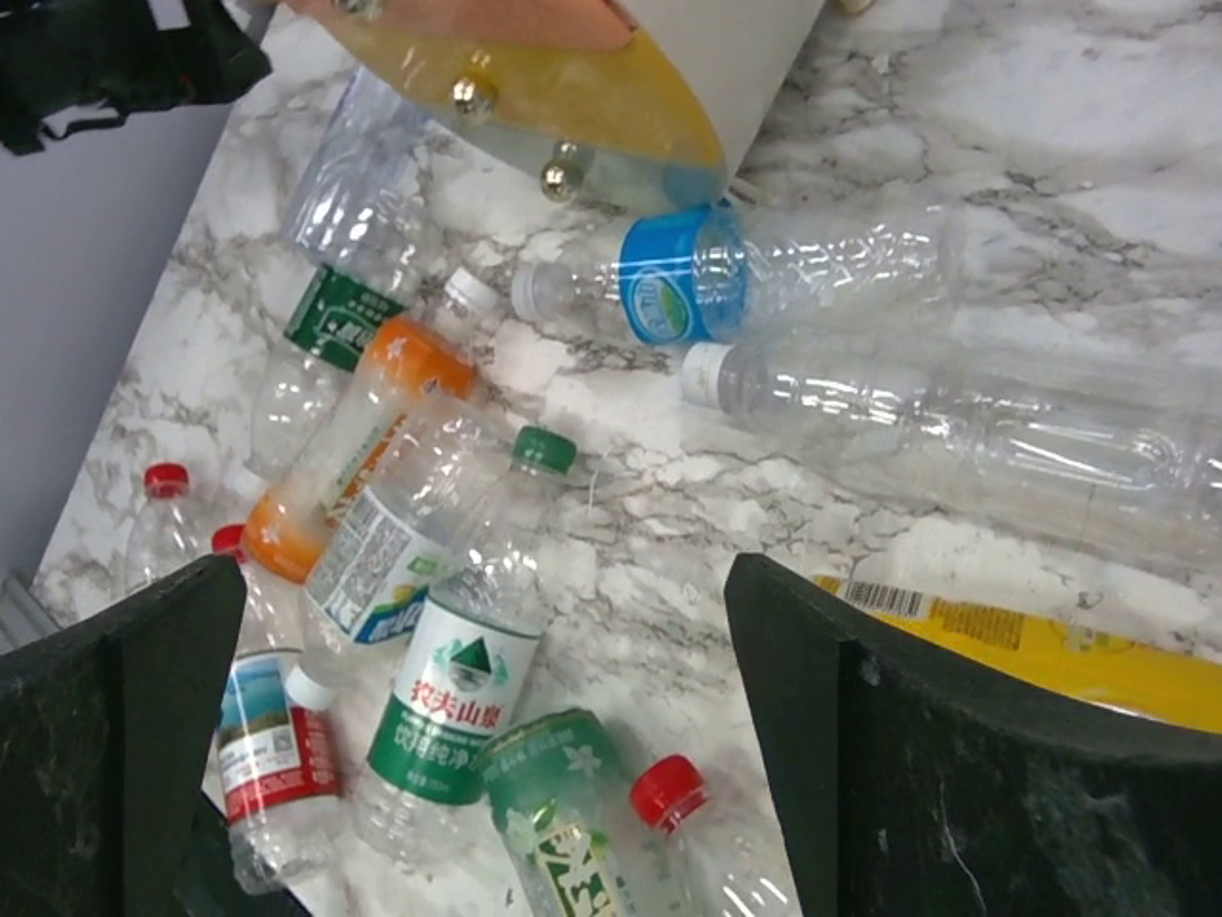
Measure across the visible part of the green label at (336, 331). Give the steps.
Physical span ≈ 5.2 cm
Endpoints: (323, 357), (361, 285)
Apparent span = √((361 - 323)² + (357 - 285)²) = 81 px
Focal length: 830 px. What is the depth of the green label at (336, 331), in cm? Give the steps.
Distance from the camera = focal length · physical span / apparent span = 830 · 5.2 / 81 = 53.3 cm
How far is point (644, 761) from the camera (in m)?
0.399
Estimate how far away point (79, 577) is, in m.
0.734
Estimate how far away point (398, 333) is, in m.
0.479
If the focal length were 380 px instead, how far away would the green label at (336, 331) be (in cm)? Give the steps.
Distance from the camera = focal length · physical span / apparent span = 380 · 5.2 / 81 = 24.4 cm
